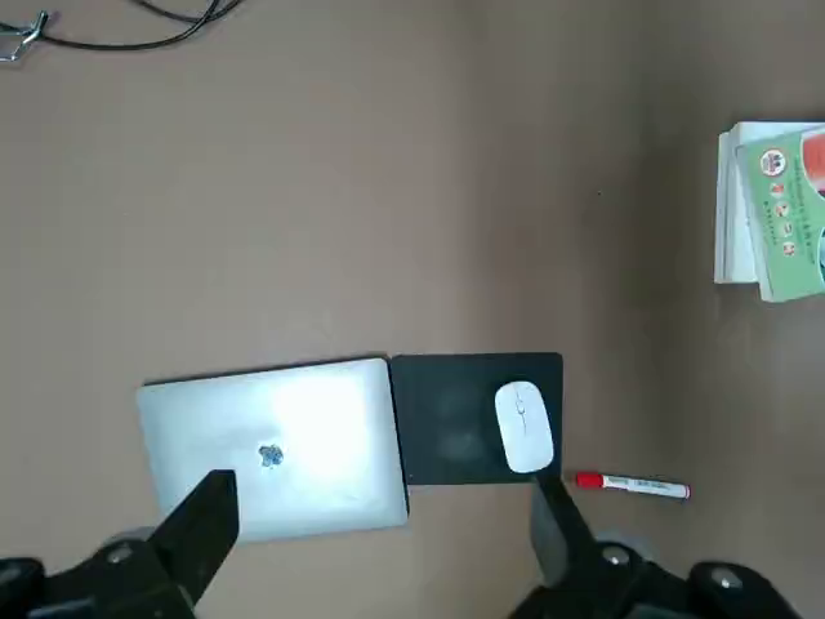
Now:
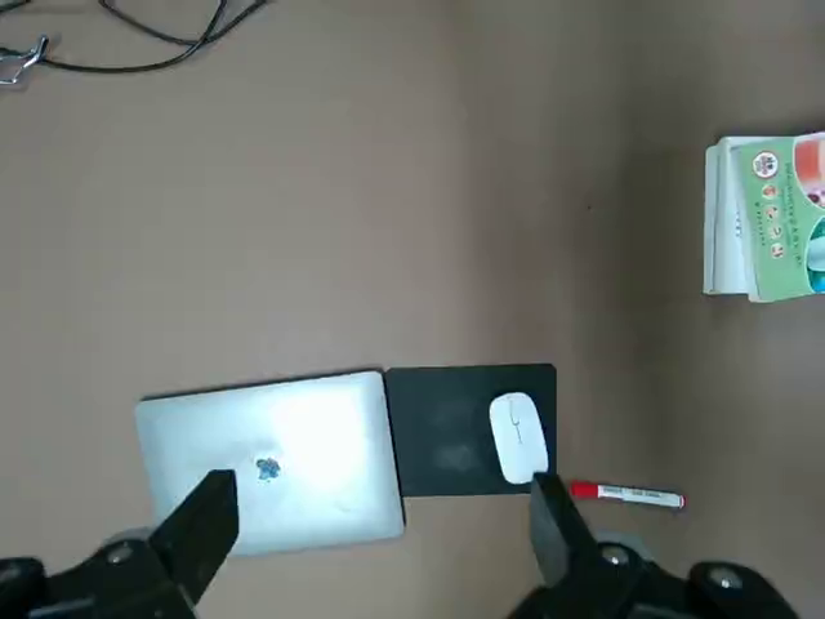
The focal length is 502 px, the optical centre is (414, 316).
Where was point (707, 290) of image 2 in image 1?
[717, 279]
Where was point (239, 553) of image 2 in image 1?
[243, 541]
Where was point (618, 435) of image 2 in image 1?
[624, 425]
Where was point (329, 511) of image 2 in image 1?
[332, 499]
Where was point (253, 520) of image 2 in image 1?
[256, 508]
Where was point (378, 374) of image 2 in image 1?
[383, 361]
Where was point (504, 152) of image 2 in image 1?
[513, 137]
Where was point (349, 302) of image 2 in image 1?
[354, 288]
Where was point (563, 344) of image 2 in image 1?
[571, 333]
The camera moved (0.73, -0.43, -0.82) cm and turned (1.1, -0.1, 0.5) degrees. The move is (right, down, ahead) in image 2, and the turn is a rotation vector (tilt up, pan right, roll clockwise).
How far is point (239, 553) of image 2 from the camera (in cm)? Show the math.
In image 1: (243, 541)
Lens distortion: small
Without the rotation = (243, 541) rotated by (-1.1, 0.1, -0.5) degrees = (244, 554)
Shift in x = 244 − 239 = 5 px, too small to triangulate
Estimated depth ≈ 62.2 cm
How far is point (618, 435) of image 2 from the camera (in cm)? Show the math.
In image 1: (624, 425)
Lens distortion: small
Without the rotation = (624, 425) rotated by (-1.1, 0.1, -0.5) degrees = (627, 433)
Shift in x = 627 − 618 = 9 px, too small to triangulate
Estimated depth ≈ 61.6 cm
